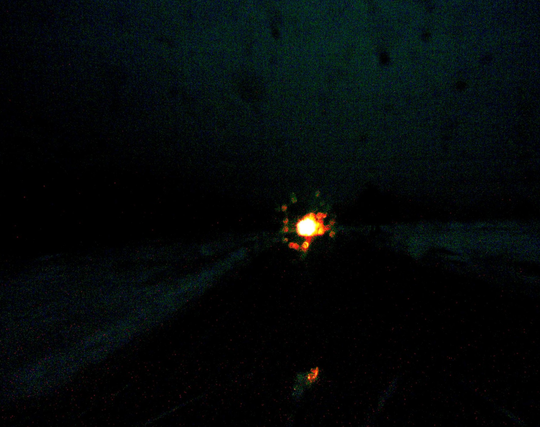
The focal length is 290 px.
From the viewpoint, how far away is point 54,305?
9305 millimetres

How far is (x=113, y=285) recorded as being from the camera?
12561 millimetres

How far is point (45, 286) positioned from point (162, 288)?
6.70 meters

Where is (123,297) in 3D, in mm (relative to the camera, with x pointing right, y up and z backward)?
(-4711, -2722, -9838)

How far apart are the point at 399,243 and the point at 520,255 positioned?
10698 millimetres

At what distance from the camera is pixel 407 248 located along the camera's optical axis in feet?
62.5

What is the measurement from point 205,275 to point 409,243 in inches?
648

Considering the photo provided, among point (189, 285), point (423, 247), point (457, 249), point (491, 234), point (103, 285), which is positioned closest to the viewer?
point (189, 285)

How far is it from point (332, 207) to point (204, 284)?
52937mm

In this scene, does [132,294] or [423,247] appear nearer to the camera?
[132,294]

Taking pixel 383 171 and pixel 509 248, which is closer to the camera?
pixel 509 248

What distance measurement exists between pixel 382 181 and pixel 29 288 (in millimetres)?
26968

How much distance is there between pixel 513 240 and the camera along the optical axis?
18204 millimetres

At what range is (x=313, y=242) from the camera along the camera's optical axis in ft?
81.5

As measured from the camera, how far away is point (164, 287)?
35.1ft

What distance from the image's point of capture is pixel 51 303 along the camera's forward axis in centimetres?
944

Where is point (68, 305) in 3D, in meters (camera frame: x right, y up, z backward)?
(-5.89, -2.72, -9.14)

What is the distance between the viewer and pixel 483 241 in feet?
61.0

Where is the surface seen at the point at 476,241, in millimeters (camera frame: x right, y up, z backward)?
(14737, -1980, -19009)

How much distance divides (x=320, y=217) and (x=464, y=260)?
49.9 meters

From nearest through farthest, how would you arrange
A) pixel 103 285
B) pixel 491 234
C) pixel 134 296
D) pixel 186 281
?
1. pixel 134 296
2. pixel 186 281
3. pixel 103 285
4. pixel 491 234

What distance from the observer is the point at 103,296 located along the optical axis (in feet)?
33.2

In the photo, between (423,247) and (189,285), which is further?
(423,247)
